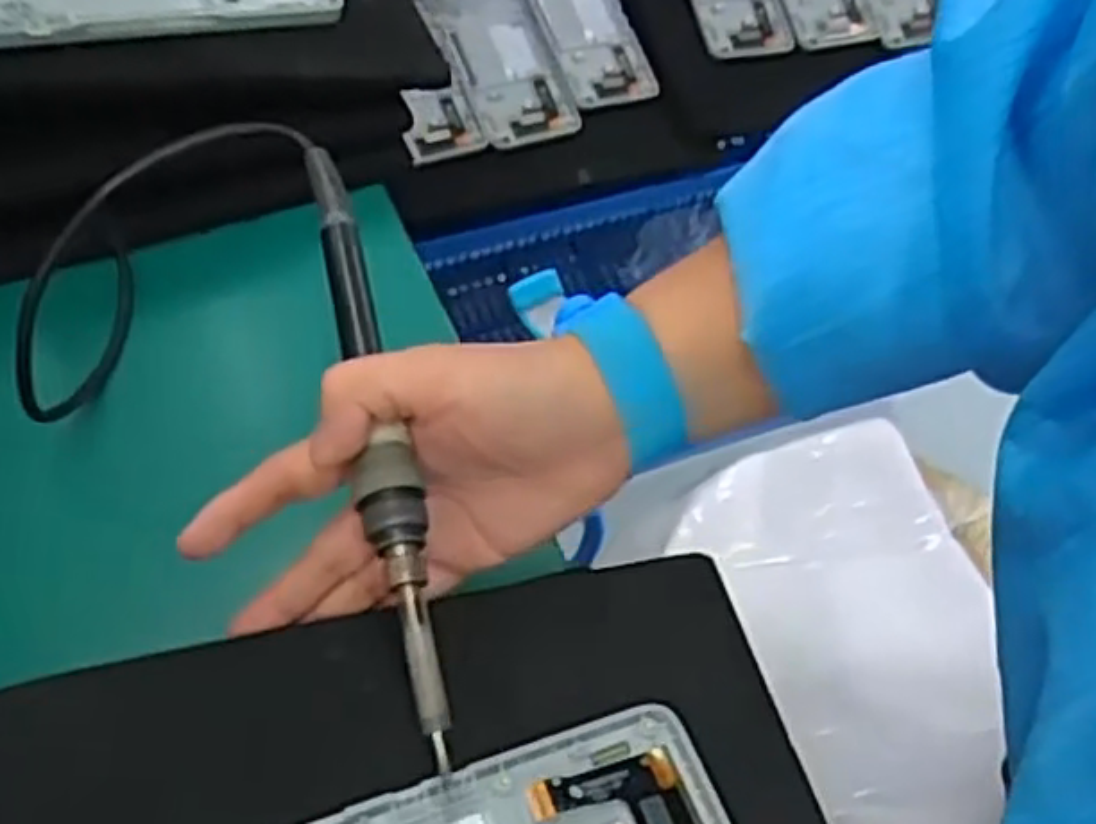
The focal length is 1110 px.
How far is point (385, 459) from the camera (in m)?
0.338
